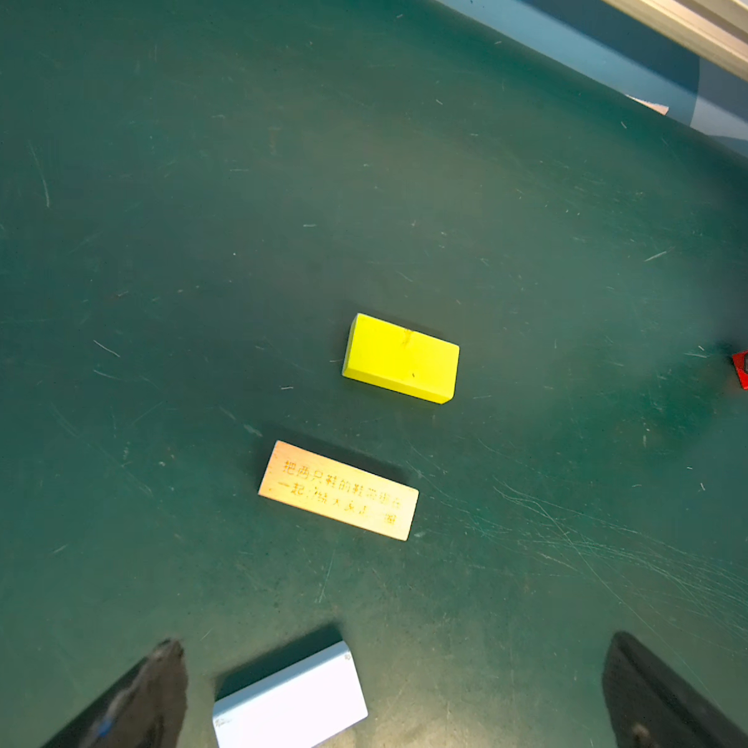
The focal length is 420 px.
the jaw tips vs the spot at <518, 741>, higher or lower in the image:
higher
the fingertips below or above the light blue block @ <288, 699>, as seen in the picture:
above
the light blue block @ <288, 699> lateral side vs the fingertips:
left
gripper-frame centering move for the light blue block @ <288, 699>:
left: 0.046 m, then down: 0.099 m
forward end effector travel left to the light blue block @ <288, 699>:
0.038 m
